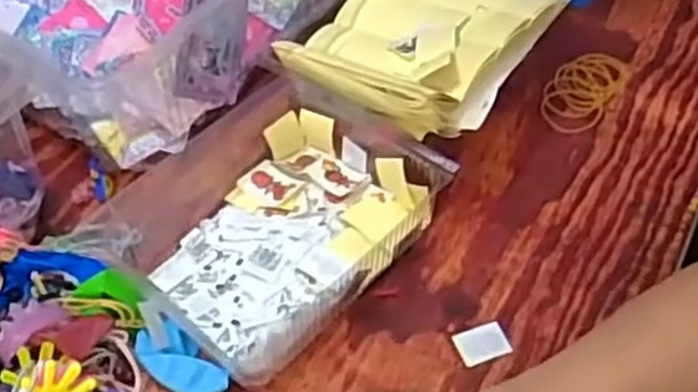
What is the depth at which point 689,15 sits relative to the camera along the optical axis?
742 millimetres

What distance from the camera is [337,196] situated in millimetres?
614

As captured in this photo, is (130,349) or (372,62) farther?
(372,62)

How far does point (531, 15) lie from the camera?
61.1 cm

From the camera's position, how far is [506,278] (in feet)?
1.90

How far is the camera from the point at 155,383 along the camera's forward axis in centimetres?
52.4

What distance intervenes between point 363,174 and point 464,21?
13.9cm

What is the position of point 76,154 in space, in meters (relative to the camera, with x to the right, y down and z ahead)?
(-0.213, -0.032, 0.658)

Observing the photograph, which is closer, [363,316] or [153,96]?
[363,316]

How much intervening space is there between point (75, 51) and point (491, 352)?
382 mm

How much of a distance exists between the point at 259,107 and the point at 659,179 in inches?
11.85

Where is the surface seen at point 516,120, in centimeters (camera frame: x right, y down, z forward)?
(13.1, -5.9, 66.6)

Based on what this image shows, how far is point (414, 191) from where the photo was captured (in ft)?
1.92

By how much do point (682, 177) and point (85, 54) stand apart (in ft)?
1.50

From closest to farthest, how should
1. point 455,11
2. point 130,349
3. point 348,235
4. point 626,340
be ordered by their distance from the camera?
point 626,340
point 130,349
point 348,235
point 455,11

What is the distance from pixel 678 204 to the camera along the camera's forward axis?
2.017 feet

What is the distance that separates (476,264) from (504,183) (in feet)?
0.26

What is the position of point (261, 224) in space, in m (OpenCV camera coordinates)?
(-0.062, 0.020, 0.598)

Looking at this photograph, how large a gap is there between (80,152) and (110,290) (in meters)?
0.18

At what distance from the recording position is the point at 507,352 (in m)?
0.54

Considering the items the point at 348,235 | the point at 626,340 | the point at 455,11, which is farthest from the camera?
the point at 455,11

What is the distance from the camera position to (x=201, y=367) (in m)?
0.52
